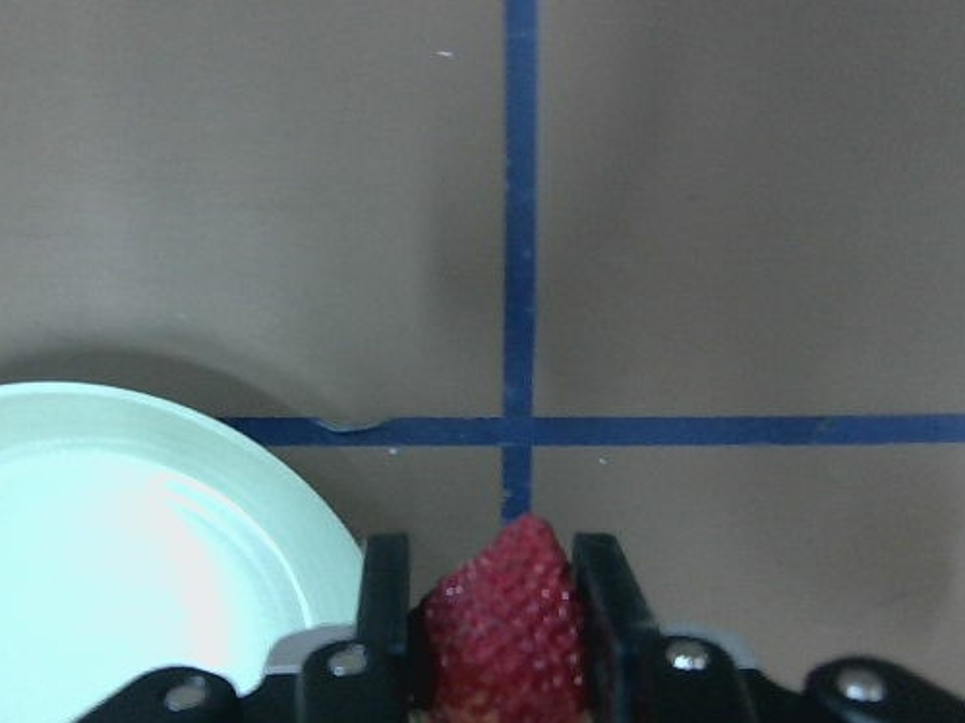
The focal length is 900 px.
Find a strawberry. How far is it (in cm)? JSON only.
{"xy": [501, 619], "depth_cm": 13.6}
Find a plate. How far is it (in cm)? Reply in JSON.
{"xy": [29, 546], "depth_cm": 28.9}
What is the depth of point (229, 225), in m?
0.27
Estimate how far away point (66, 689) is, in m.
0.30
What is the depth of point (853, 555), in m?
0.30
